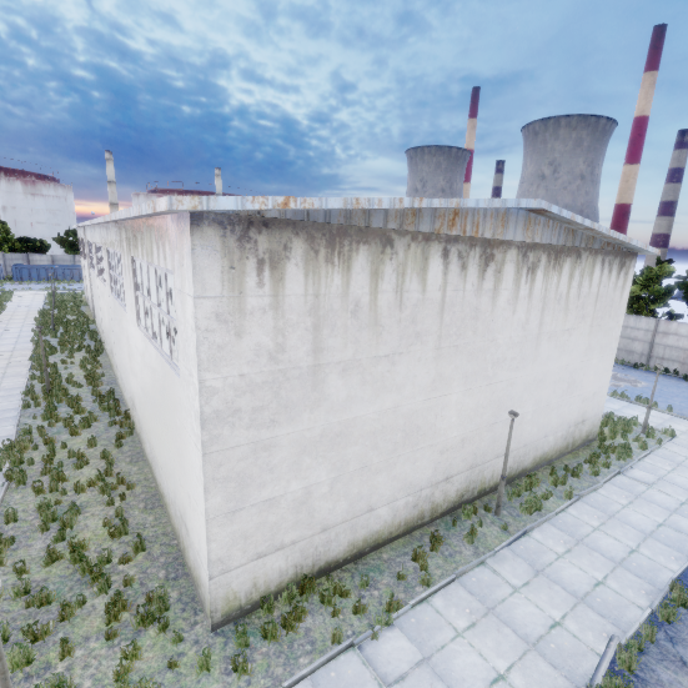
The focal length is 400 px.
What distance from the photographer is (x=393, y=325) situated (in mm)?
8876

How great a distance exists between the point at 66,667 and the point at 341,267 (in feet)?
29.0

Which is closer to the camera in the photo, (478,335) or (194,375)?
(194,375)

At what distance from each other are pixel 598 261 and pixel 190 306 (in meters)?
13.3

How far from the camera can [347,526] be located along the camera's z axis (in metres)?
9.48

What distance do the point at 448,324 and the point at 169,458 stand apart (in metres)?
7.72

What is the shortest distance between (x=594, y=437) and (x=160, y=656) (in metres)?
17.1

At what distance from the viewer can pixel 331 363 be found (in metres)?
8.17

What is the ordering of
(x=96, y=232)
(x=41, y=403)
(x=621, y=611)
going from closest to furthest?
(x=621, y=611) < (x=41, y=403) < (x=96, y=232)

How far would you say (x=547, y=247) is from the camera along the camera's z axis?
11.5 meters

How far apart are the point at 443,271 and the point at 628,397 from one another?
63.0ft

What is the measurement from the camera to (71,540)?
10464 mm

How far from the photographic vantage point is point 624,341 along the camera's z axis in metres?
30.1

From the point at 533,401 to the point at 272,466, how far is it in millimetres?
9334

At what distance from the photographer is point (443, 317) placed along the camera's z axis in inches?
383

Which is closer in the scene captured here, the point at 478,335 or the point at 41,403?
the point at 478,335

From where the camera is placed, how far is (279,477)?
26.5 ft

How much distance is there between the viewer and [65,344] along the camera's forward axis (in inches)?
1100

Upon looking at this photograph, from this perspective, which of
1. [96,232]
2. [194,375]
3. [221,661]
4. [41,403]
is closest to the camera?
[194,375]

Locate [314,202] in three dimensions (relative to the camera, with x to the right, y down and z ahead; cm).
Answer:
(-47, -228, 655)

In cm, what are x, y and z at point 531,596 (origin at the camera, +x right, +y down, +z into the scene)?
(437, 586, 894)

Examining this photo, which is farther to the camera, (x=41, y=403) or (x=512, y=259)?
(x=41, y=403)

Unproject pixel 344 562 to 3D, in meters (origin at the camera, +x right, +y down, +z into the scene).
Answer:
(0.02, 5.36, 9.69)
